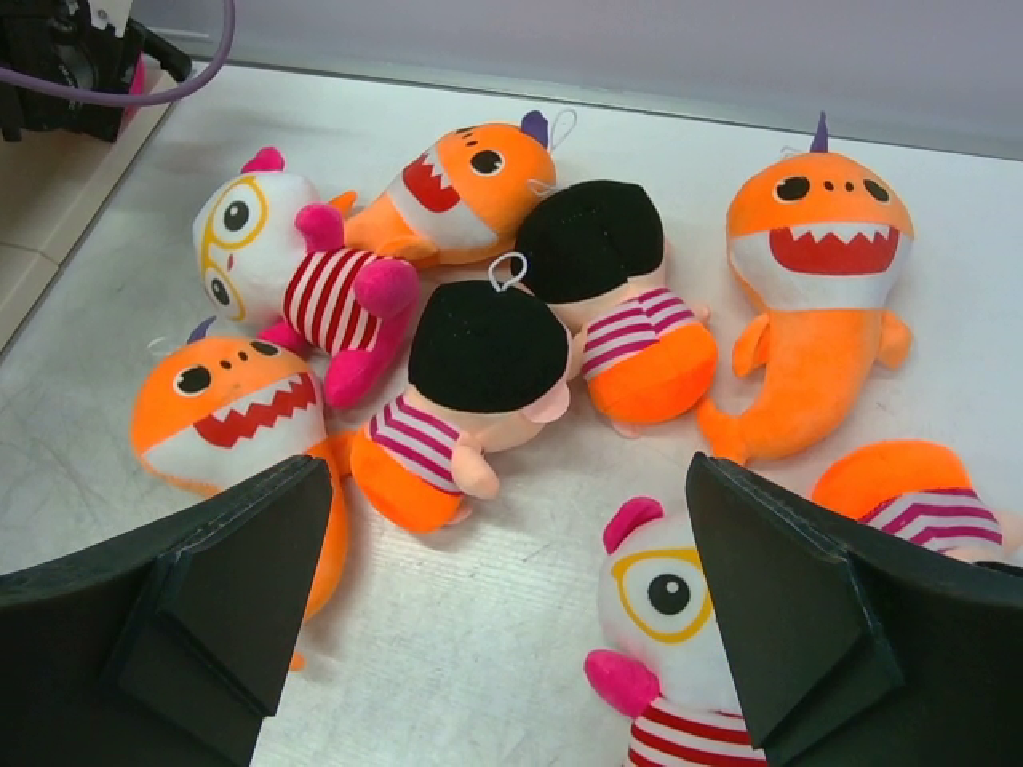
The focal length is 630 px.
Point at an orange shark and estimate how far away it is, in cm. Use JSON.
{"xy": [819, 230], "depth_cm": 38.8}
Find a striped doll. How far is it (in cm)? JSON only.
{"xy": [592, 240], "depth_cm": 41.1}
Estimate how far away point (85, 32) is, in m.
0.46
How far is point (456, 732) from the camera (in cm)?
38.0
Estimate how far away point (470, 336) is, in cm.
36.3
